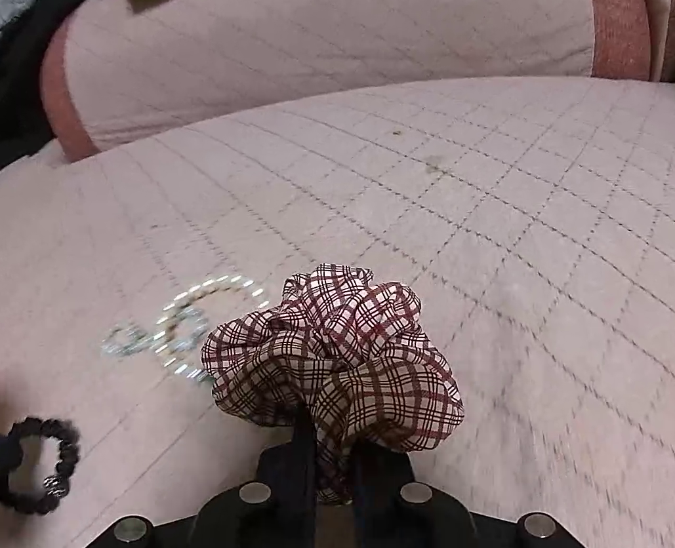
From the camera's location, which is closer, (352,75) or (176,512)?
(176,512)

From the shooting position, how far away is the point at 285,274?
8.62 inches

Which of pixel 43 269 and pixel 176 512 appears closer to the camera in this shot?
pixel 176 512

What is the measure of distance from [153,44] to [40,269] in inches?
10.78

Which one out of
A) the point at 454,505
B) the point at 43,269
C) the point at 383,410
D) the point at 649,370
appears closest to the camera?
the point at 454,505

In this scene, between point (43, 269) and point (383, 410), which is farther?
point (43, 269)

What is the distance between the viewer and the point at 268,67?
1.260 ft

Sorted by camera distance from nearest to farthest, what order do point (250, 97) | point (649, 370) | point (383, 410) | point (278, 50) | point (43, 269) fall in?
1. point (383, 410)
2. point (649, 370)
3. point (43, 269)
4. point (278, 50)
5. point (250, 97)

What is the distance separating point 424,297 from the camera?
19.2 centimetres

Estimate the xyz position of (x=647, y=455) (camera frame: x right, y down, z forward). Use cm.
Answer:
(13.0, 7.1, 11.7)

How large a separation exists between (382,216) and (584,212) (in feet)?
0.404

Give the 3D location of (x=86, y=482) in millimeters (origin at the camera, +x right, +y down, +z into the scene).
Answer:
(-130, 105, 158)

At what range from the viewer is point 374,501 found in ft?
0.240

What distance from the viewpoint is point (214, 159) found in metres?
0.324

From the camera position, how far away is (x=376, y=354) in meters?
0.113

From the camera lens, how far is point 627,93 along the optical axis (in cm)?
30.4

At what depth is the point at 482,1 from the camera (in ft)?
1.036

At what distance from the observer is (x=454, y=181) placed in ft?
0.795

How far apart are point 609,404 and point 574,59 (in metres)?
0.380

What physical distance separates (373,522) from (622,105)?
0.403 m

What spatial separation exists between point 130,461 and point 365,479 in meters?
0.145

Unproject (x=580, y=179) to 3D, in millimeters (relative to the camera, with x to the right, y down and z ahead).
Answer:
(158, -65, 224)

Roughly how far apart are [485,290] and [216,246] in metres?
0.162
